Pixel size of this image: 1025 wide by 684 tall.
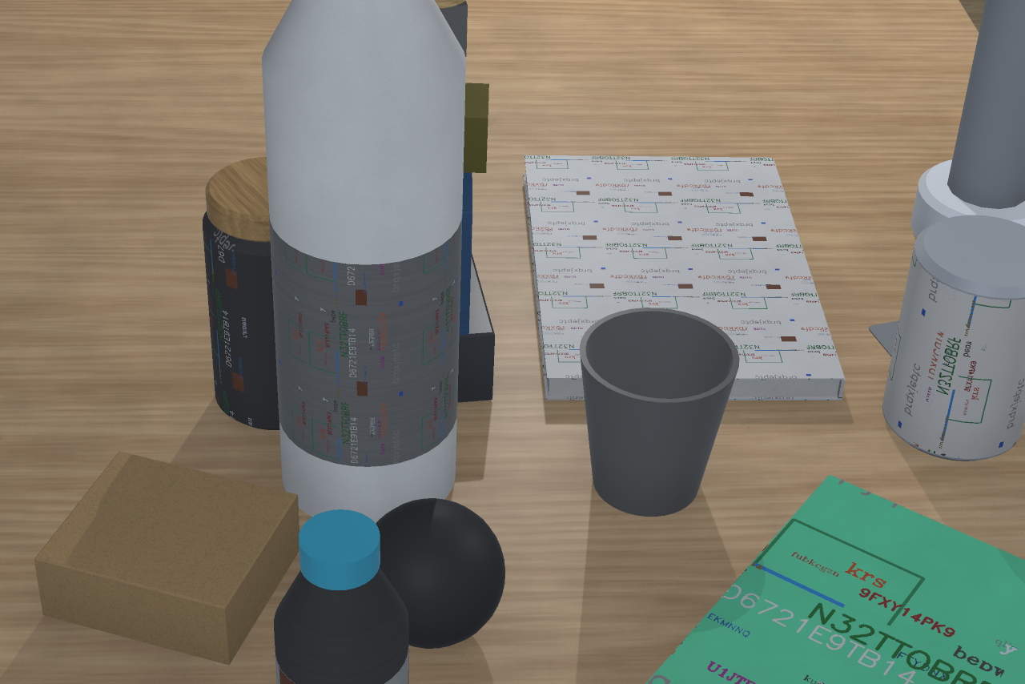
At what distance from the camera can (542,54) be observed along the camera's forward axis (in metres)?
1.29

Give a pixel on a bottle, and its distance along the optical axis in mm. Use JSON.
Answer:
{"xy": [341, 609], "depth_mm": 661}

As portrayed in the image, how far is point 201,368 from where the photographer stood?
0.97m

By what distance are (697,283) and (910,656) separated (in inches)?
12.30

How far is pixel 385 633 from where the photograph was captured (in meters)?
0.67

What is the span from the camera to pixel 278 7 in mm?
1338

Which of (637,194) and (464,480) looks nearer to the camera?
(464,480)

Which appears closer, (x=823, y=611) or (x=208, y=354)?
(x=823, y=611)

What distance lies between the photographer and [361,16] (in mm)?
733

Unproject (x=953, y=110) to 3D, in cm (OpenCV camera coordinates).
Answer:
(30.7, -16.1, 124.7)

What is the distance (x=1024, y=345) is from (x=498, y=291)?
30.6 cm

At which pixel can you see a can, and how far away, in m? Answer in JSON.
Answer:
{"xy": [961, 341], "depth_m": 0.889}

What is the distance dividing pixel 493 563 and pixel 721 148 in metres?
0.49

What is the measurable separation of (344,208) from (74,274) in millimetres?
332

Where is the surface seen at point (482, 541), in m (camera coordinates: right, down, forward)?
(-0.013, 0.087, 0.786)

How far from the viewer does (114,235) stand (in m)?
1.08

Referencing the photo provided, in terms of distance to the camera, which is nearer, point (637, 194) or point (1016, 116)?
point (1016, 116)

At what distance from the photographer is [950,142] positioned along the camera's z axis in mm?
1210

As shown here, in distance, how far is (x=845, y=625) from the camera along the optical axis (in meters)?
0.80
